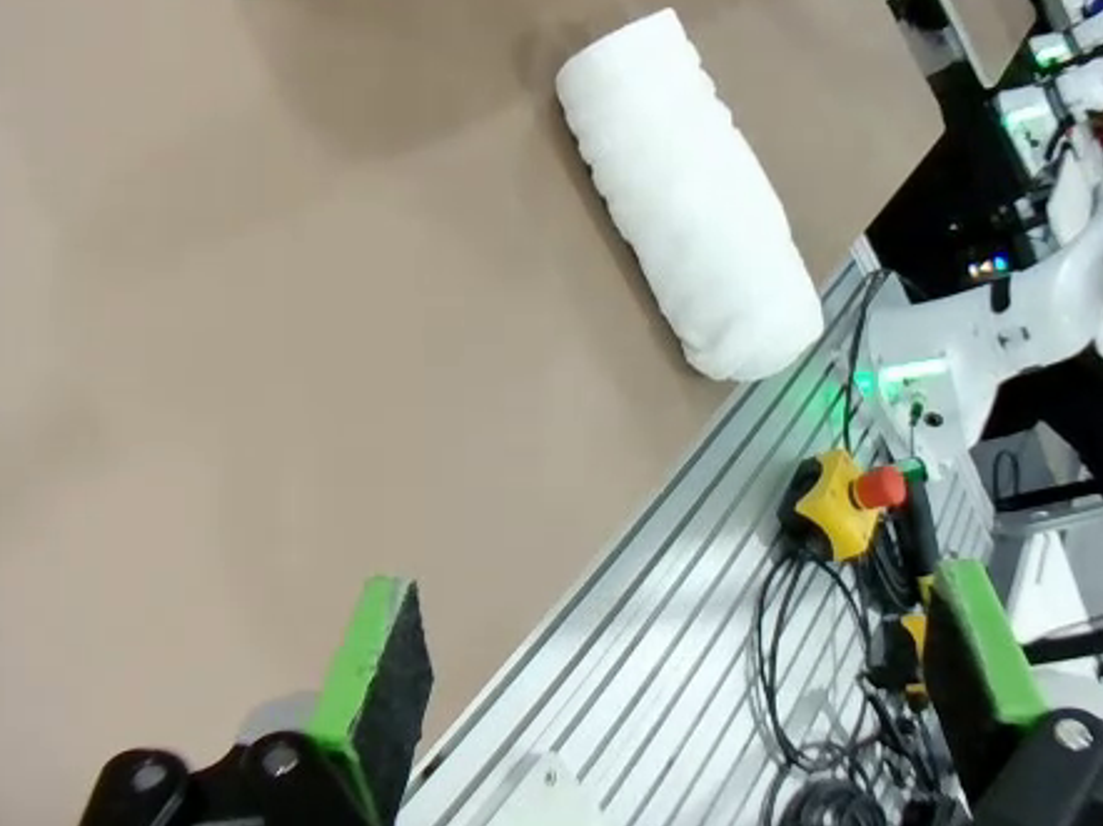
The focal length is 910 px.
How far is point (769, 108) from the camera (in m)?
0.72
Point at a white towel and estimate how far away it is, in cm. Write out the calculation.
Location: (687, 193)
Edges: (604, 38), (781, 368)
Span in the image = sqrt((781 - 604)**2 + (368 - 38)**2) = 374 px
Real span ~ 20.6 cm
Distance from the camera = focal length * real span / span in the image = 910 * 20.6 / 374 = 50.1 cm
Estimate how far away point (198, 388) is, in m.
0.30
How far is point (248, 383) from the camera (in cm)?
32.0
